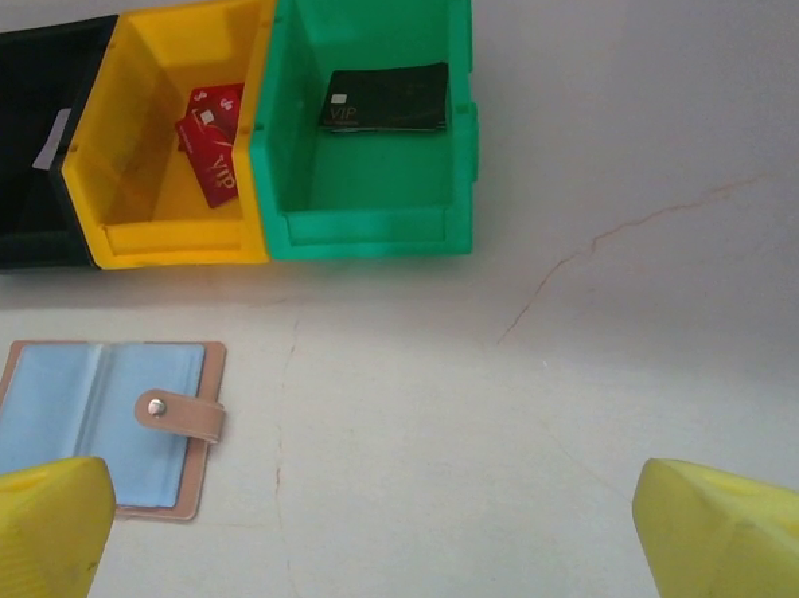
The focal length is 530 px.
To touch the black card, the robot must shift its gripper 0.01 m right, 0.03 m up and 0.33 m forward.
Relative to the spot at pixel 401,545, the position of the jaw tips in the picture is higher.
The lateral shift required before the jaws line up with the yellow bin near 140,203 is 0.16 m left.
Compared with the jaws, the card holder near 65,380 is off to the left.
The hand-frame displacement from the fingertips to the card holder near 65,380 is 0.20 m left, 0.13 m down and 0.21 m forward.
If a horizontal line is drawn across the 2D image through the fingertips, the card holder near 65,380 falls above it.
